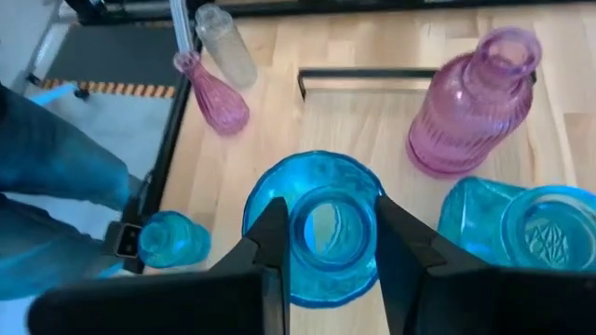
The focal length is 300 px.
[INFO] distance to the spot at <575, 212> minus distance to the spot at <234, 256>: 6.6 cm
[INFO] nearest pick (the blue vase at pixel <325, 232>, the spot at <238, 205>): the blue vase at pixel <325, 232>
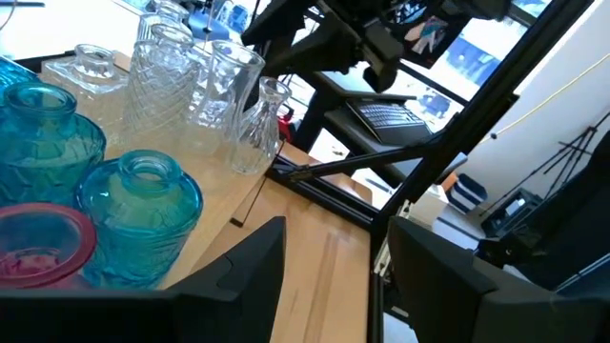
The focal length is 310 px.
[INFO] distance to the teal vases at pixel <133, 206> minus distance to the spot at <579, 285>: -212.4 cm
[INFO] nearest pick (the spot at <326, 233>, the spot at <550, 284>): the spot at <326, 233>
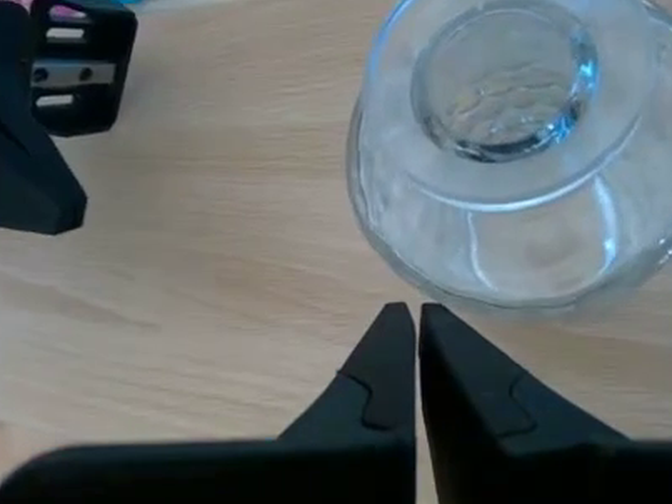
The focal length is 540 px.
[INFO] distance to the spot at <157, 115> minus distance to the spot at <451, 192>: 10.3 cm
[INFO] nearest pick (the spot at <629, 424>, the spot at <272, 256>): the spot at <629, 424>
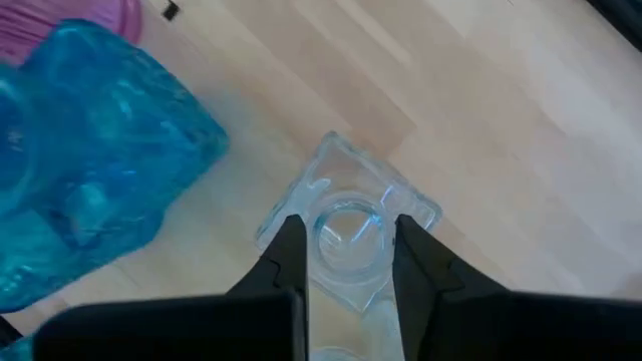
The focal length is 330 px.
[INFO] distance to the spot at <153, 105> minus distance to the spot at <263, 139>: -23.5 cm
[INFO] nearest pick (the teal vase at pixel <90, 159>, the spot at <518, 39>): the teal vase at pixel <90, 159>
